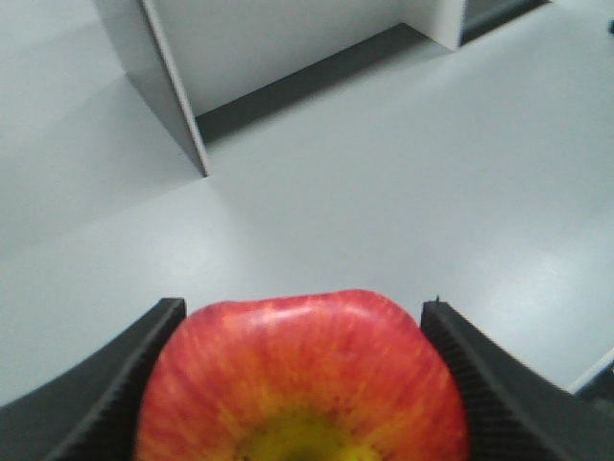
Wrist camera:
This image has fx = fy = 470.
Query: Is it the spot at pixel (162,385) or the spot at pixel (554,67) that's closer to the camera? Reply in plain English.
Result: In the comparison between the spot at pixel (162,385) and the spot at pixel (554,67), the closer to the camera is the spot at pixel (162,385).
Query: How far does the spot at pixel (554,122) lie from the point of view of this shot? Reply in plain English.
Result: The spot at pixel (554,122) lies at roughly 1.64 m from the camera.
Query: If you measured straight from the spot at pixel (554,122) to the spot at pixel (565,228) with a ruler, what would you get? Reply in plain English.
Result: Between the spot at pixel (554,122) and the spot at pixel (565,228), the distance is 0.46 m.
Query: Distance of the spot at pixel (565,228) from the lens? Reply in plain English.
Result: Measured from the camera, the spot at pixel (565,228) is 1.36 m away.
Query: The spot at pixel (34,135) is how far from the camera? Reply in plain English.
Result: Along the camera's viewing axis, the spot at pixel (34,135) is 1.83 m out.
